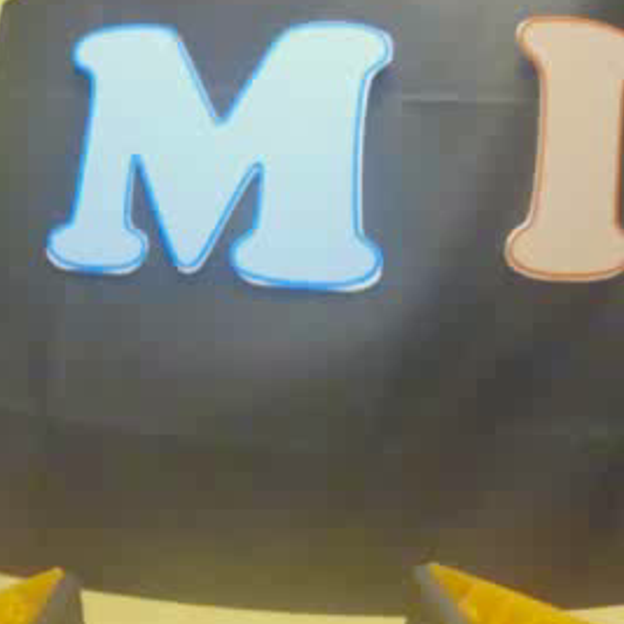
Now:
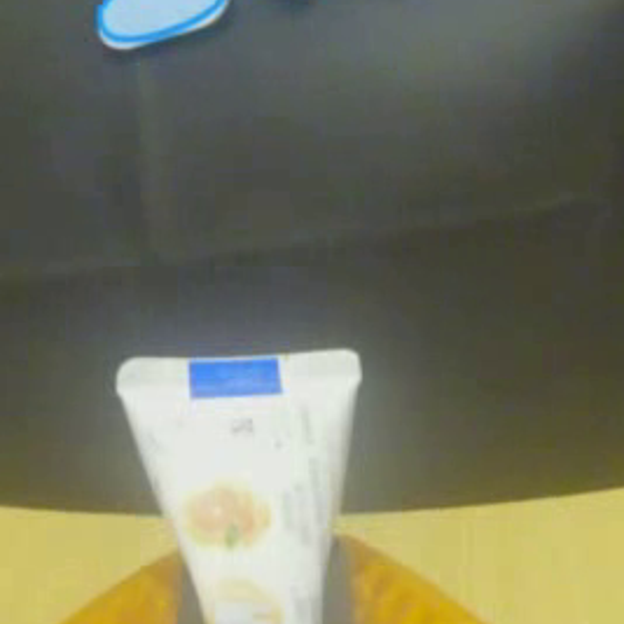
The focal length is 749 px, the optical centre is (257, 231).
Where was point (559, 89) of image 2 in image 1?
[326, 375]
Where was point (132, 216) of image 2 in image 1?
[31, 379]
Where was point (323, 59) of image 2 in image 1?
[191, 320]
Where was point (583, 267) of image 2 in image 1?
[309, 481]
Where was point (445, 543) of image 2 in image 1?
out of view
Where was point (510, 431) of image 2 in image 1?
[241, 567]
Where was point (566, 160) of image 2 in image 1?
[317, 417]
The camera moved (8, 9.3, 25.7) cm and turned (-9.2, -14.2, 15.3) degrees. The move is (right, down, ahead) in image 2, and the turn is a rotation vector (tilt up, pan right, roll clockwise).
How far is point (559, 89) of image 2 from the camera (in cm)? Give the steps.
Same point in image 1: (326, 375)
Lens distortion: too large to triangulate
Depth by eye ~ 40.1 cm
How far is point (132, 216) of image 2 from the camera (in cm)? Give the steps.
Same point in image 1: (31, 379)
Lens distortion: too large to triangulate
Depth by eye ~ 51.6 cm
